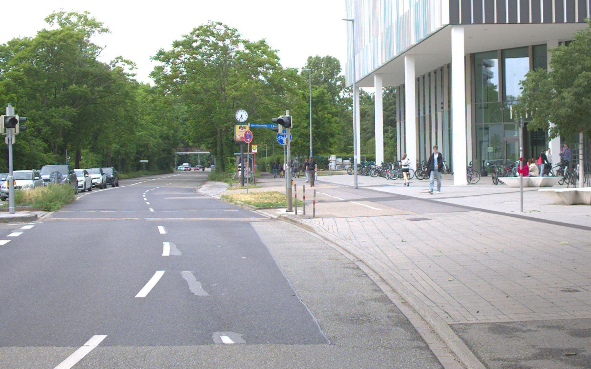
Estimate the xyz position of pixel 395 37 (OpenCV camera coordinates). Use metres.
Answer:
(6.97, -9.76, 72.12)

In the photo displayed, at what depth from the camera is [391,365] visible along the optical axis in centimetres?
800

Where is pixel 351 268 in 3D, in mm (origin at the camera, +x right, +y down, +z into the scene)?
(840, 1266, 15245)

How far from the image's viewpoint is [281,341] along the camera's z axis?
9039 mm

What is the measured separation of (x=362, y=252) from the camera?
18.2 m

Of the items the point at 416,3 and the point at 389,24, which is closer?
the point at 416,3

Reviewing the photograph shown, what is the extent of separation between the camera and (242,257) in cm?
1747

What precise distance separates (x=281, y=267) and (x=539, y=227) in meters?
7.51

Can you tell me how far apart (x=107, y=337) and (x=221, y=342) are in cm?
107

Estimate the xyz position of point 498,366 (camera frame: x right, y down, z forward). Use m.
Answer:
(1.52, 1.37, 7.81)

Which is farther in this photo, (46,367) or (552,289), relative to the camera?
(552,289)

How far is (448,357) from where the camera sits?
8.33 meters

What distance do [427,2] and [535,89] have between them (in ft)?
77.0

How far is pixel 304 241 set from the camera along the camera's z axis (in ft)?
69.2

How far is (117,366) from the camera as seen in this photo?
795 cm

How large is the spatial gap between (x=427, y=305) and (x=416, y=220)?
46.0 ft

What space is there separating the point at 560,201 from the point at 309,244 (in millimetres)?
11991

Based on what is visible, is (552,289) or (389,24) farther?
(389,24)

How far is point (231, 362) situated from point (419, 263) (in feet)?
26.2

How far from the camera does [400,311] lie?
1092 centimetres

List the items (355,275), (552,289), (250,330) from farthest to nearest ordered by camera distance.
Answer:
(355,275) > (552,289) > (250,330)

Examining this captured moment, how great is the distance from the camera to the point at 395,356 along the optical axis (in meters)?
8.36

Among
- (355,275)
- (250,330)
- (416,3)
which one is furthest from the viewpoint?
(416,3)
